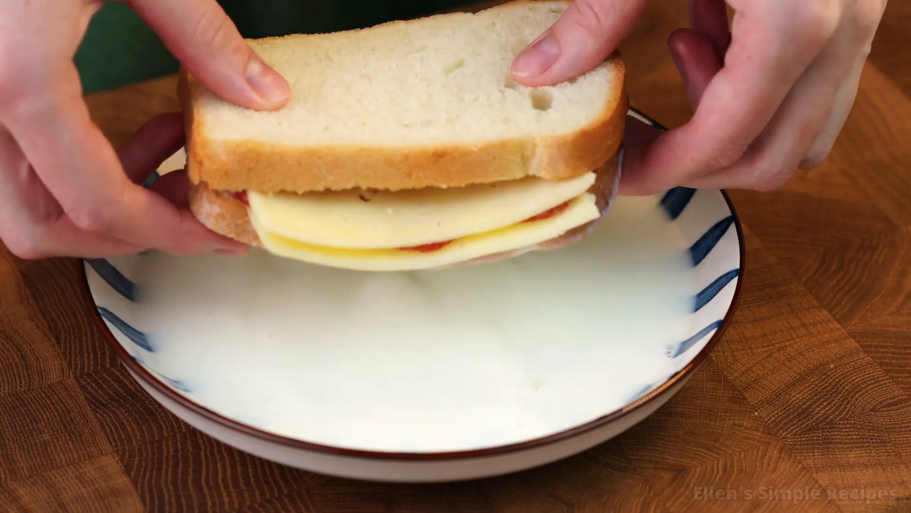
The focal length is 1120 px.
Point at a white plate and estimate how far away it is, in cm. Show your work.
Location: (431, 344)
Opposite edges: (130, 372), (731, 312)
Span in pixels = sqrt((731 - 130)**2 + (372 - 312)**2) = 604 px
Real span ~ 17.6 cm
Distance from the camera = focal length * real span / span in pixels = 1120 * 17.6 / 604 = 32.6 cm
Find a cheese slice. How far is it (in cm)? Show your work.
Location: (408, 211)
Opposite edges: (258, 222), (594, 181)
Span in pixels = sqrt((594 - 258)**2 + (222 - 181)**2) = 338 px
Real span ~ 9.7 cm
Distance from the camera = focal length * real span / span in pixels = 1120 * 9.7 / 338 = 32.1 cm
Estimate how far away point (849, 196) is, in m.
0.40
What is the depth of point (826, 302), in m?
0.36
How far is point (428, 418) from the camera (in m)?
0.31
